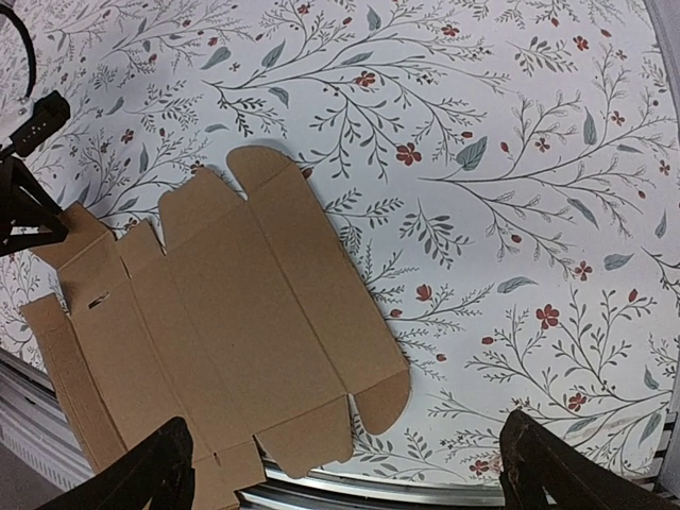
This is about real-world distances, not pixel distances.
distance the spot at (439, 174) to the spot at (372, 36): 0.139 m
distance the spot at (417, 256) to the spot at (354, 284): 0.050 m
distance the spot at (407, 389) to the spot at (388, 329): 0.047 m
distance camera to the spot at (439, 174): 0.260 m
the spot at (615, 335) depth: 0.226 m
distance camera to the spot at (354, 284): 0.264 m
